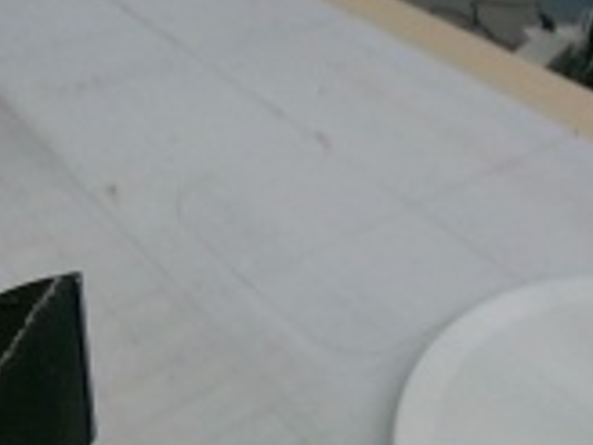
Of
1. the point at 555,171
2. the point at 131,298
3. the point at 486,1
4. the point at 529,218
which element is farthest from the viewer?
the point at 486,1

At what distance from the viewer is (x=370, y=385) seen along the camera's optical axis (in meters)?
0.29

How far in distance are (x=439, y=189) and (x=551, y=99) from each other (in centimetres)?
14.1

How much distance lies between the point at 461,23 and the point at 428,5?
5.79 inches

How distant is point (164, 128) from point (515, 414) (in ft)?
0.84

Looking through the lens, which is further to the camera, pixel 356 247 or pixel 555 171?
pixel 555 171

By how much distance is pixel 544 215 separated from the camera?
385 millimetres

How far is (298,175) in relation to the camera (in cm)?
40.6

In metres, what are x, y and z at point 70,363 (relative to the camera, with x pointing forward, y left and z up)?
(0.096, 0.028, -0.018)

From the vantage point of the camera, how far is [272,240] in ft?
1.18

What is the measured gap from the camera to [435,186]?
0.40 metres

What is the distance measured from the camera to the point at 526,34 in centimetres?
218.0

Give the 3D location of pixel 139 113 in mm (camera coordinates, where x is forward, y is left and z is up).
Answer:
(450, 89, 61)

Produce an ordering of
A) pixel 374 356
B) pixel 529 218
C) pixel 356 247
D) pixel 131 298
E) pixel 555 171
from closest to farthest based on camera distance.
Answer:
pixel 374 356
pixel 131 298
pixel 356 247
pixel 529 218
pixel 555 171

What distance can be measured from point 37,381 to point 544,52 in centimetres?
188.2

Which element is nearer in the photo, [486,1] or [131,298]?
[131,298]

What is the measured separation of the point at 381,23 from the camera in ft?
2.01

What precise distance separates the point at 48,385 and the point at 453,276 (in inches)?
10.78

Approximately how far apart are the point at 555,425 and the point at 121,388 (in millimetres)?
153

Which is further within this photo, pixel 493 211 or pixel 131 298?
pixel 493 211

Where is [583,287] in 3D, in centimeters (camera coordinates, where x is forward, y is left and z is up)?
(32.4, -11.7, -2.7)

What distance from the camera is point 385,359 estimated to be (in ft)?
0.99

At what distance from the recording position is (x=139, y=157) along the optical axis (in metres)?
0.41
